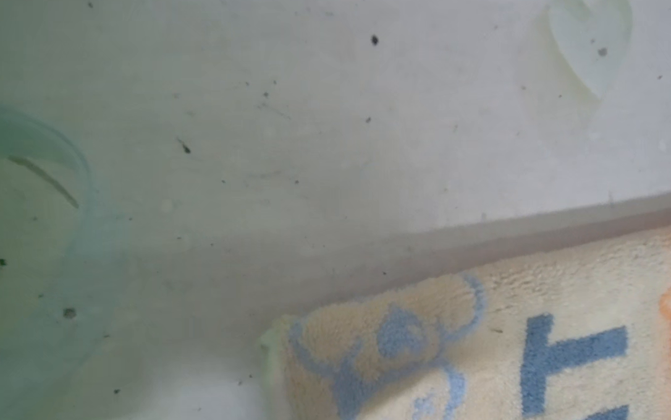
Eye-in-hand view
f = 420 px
I'd like to know which is nearer the camera: the spot at (390,407) or the spot at (656,135). Tell me briefly.
Answer:
The spot at (390,407) is closer.
If you measured straight from the spot at (656,135) to the spot at (184,14) with a ruler, what would you get? Tell me briefly.
Answer:
The distance is about 160 mm.
Range to the spot at (598,53)? Tell me briefly.
Answer:
That's 143 mm.
Which is the closer of the two, the spot at (54,380) or the spot at (612,38)? Tell me briefly.
Answer:
It looks like the spot at (54,380) is nearer.
Measure how far the spot at (598,53) and the spot at (220,385) are from each other. Tell me briefly.
Answer:
Straight line: 159 mm.
What's the spatial distance between the spot at (54,380) and the spot at (612,38)? Tell me briefly.
Answer:
Estimated: 199 mm.
Need depth of the spot at (184,14) from the camera. Tell me briefly.
Answer:
Depth: 122 mm.
